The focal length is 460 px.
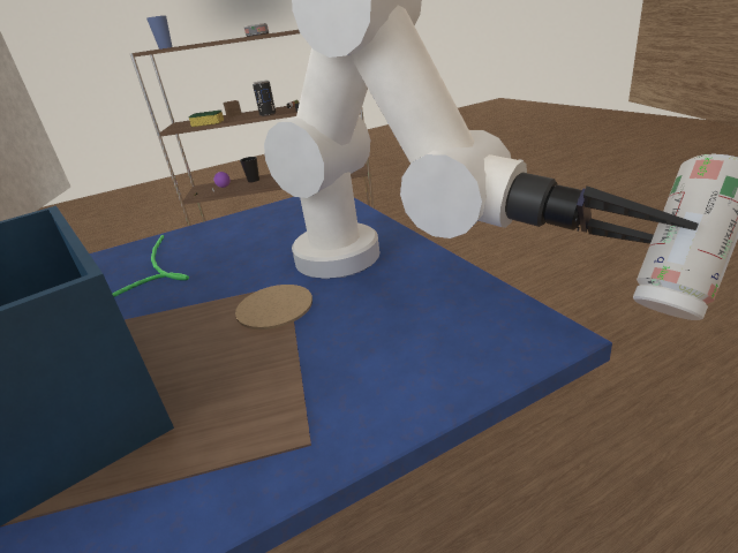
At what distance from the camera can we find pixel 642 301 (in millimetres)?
443

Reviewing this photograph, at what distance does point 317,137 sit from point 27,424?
16.10 inches

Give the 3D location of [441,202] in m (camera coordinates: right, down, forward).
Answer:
(0.082, -0.084, 0.525)

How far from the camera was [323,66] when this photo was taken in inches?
20.68

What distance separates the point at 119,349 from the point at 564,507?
1168 mm

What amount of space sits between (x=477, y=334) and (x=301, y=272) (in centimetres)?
28.8

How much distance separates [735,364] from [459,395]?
1.553m

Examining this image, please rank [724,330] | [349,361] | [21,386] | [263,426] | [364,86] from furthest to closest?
1. [724,330]
2. [364,86]
3. [349,361]
4. [263,426]
5. [21,386]

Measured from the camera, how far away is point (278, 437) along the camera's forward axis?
1.364 ft

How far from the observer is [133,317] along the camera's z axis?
639 mm

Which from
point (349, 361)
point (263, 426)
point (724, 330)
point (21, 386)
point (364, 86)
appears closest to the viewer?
point (21, 386)

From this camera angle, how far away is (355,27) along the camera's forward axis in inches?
18.31

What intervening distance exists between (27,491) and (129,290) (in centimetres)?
38.0

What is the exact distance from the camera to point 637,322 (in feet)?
5.766

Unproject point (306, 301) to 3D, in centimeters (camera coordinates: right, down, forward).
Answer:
(-8.3, 3.3, 60.7)

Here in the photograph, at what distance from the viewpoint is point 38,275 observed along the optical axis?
549 mm

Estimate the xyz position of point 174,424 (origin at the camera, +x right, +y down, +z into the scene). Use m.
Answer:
(-0.187, 0.143, 0.446)

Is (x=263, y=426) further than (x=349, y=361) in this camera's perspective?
No

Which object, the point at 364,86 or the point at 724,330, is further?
the point at 724,330

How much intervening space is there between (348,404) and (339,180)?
315mm

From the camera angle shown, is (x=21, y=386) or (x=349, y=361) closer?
(x=21, y=386)

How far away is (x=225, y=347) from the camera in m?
0.546

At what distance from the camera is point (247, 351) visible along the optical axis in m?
0.533
